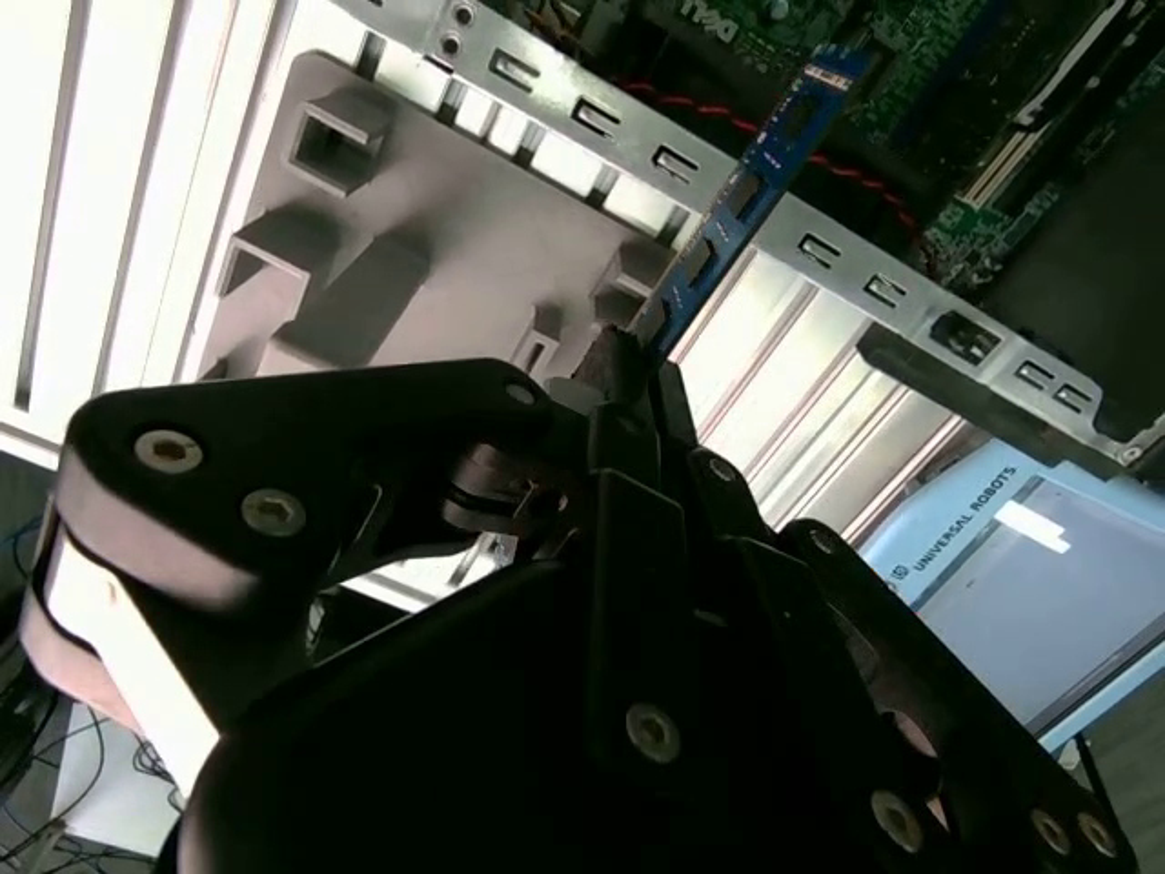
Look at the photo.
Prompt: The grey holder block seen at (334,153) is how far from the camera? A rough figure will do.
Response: Somewhere near 32 centimeters.

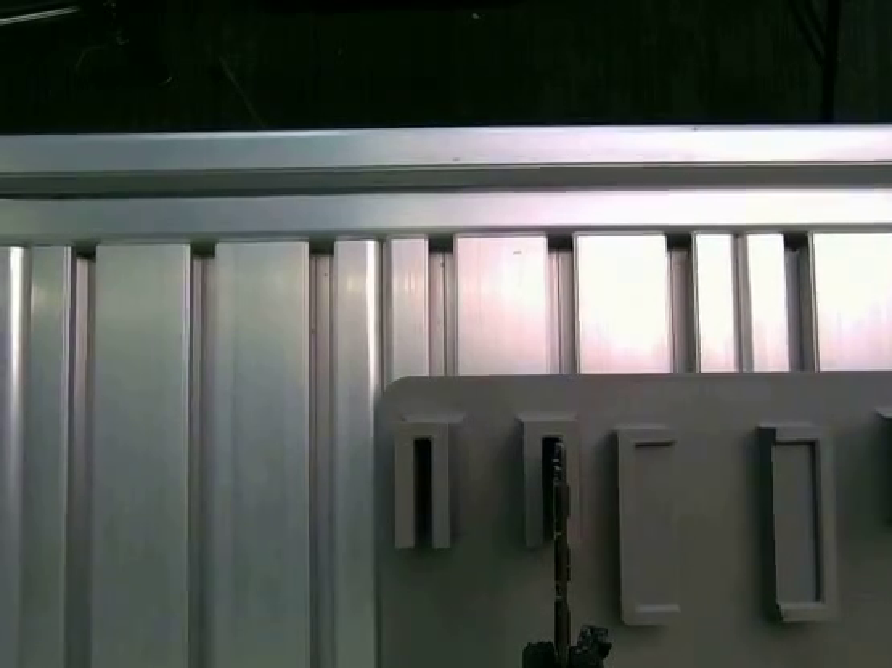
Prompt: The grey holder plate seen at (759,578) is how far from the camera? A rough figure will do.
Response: Somewhere near 20 centimeters.

